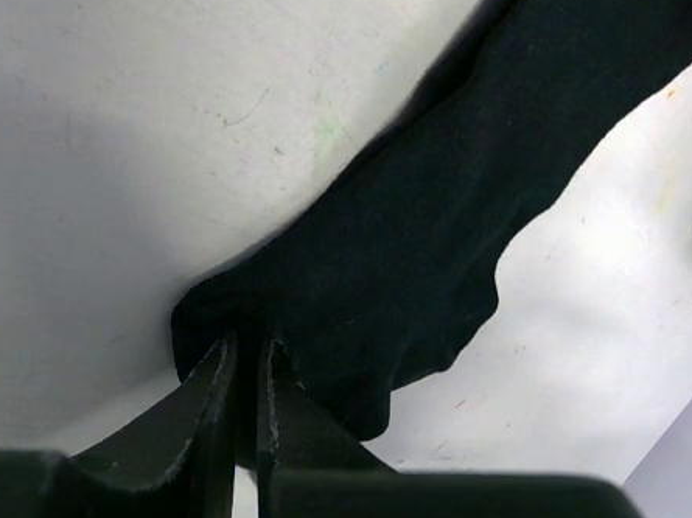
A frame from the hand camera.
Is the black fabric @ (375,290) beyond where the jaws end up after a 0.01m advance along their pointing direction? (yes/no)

Yes.

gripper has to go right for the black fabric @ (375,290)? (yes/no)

Yes.

